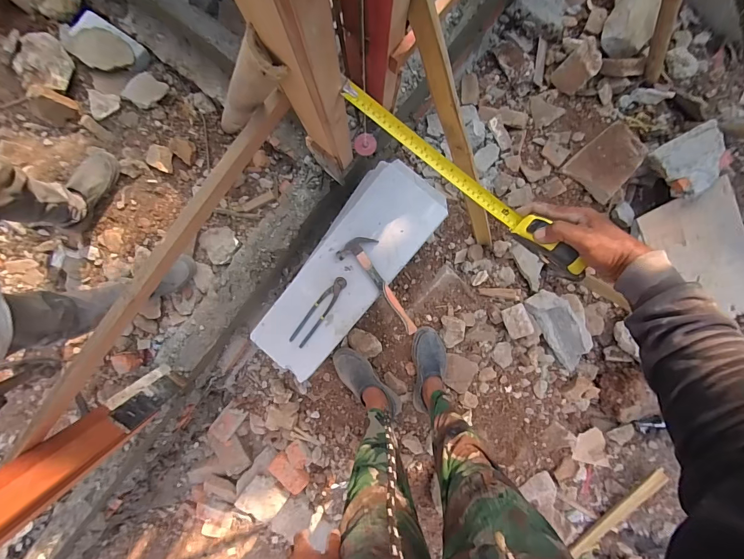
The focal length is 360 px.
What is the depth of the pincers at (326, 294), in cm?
95.9
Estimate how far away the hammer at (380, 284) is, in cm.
92.0
